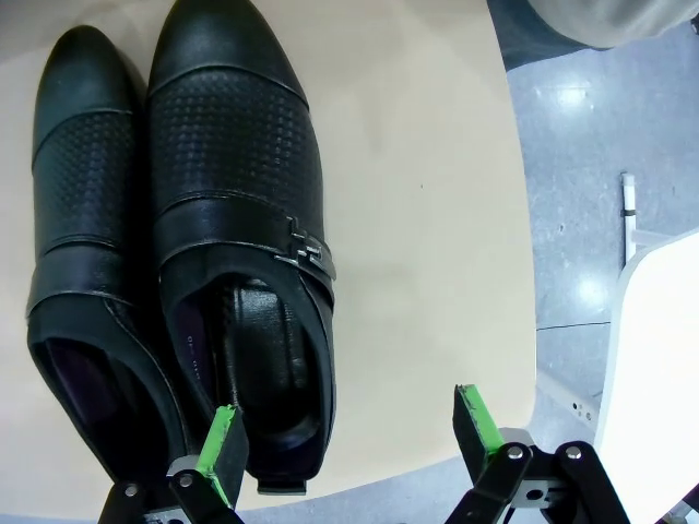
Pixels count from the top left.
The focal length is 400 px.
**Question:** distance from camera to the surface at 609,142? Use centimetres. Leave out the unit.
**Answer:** 121.9

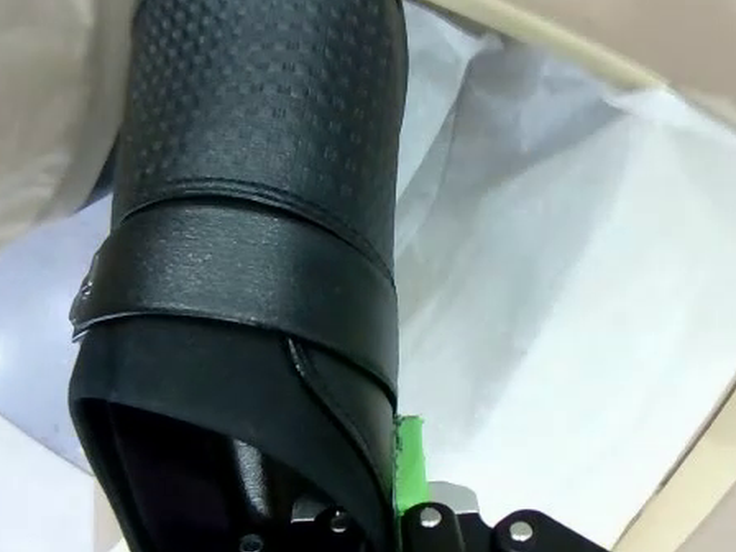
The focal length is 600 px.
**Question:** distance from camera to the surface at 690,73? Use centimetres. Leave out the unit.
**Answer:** 30.7

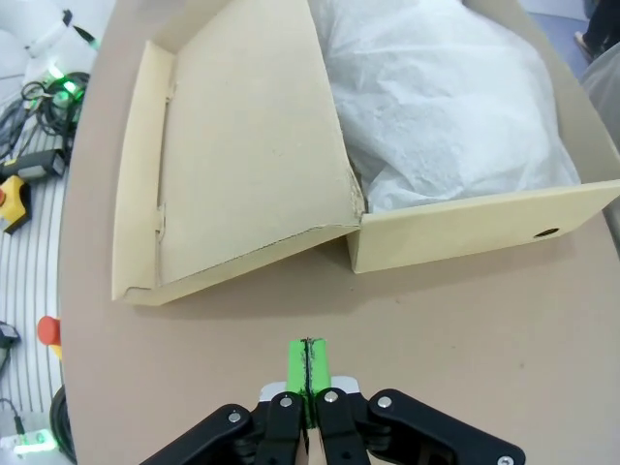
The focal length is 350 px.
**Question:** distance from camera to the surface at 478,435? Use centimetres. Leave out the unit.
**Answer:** 7.7

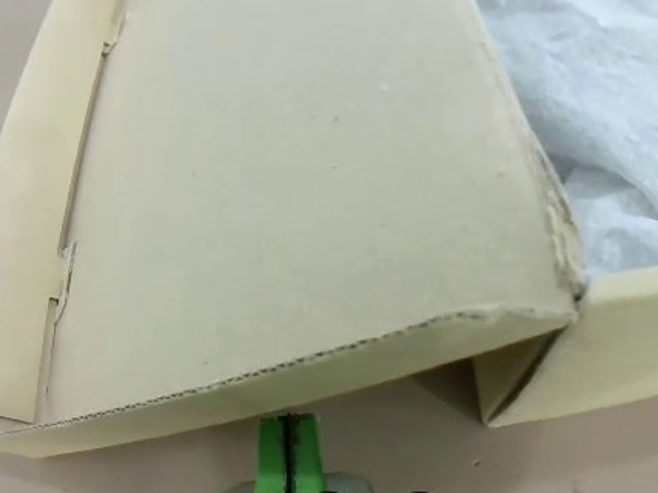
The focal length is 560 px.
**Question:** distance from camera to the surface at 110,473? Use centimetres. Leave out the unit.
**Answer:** 19.9

